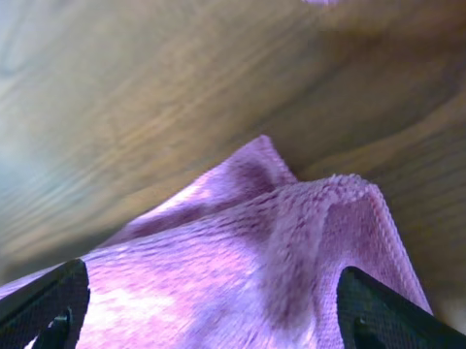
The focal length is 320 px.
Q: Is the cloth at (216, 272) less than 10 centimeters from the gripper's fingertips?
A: Yep
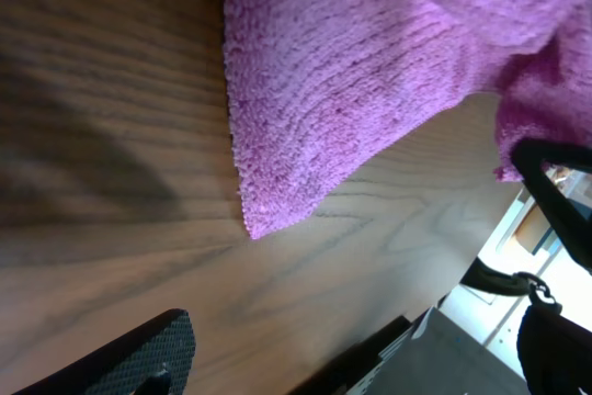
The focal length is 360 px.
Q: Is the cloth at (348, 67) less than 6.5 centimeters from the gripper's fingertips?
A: Nope
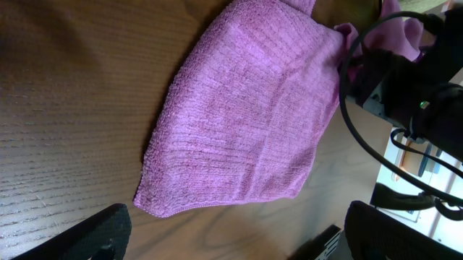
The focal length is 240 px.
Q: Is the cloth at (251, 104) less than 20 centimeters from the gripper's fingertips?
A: Yep
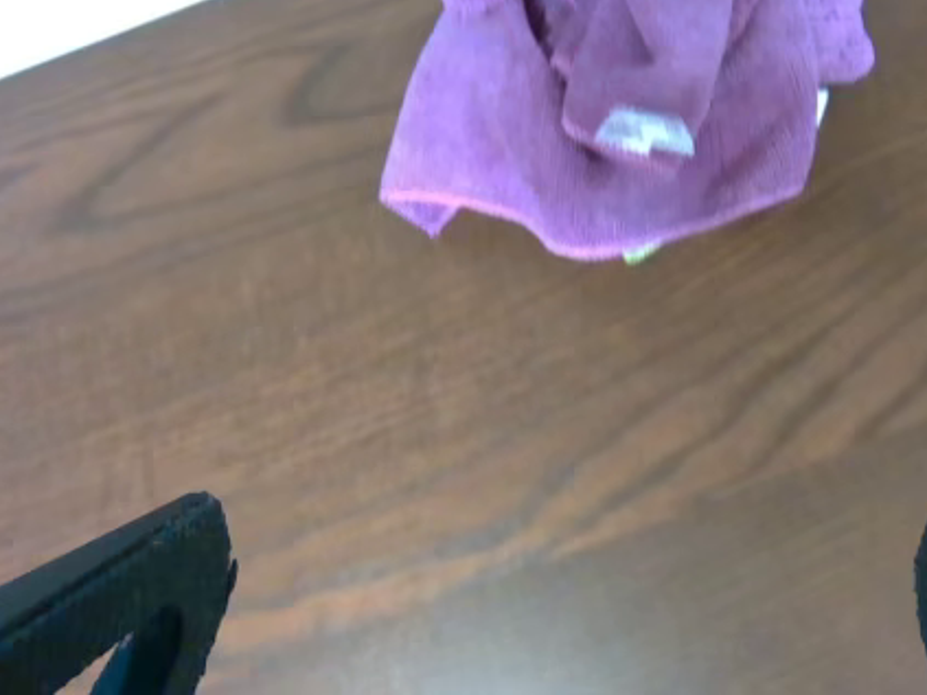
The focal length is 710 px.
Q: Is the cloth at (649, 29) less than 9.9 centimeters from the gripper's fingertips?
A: Nope
